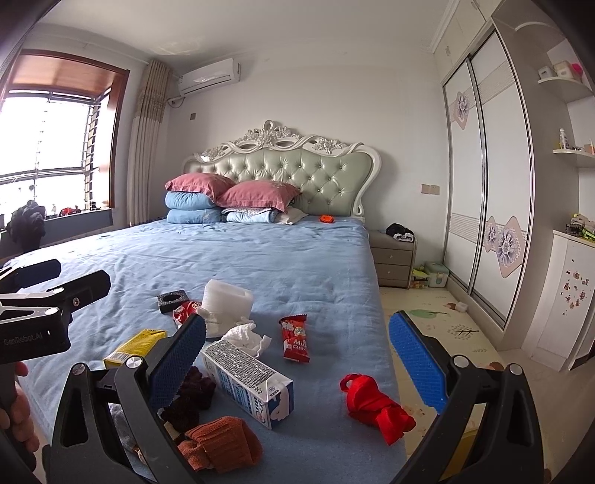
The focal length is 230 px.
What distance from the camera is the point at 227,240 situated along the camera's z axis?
1.095 m

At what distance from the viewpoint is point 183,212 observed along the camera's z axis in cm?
184.7

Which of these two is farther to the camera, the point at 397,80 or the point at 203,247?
the point at 397,80

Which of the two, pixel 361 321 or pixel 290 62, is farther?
pixel 290 62

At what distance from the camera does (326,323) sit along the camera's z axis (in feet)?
1.338

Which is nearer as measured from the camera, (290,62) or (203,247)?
(203,247)

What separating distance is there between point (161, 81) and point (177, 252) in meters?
2.616

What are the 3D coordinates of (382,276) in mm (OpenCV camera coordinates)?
(719, 213, 1801)

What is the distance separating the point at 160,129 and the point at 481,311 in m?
3.693

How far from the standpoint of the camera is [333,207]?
6.609ft

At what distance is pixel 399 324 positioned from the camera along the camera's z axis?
10.1 centimetres

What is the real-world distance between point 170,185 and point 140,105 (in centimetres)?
117.7

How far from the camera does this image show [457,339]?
102.9 cm

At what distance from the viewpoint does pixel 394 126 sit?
1816mm

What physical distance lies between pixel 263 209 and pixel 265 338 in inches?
61.20

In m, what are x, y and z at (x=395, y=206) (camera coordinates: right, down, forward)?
(0.945, -0.421, 2.003)

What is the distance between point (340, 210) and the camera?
2.004 metres
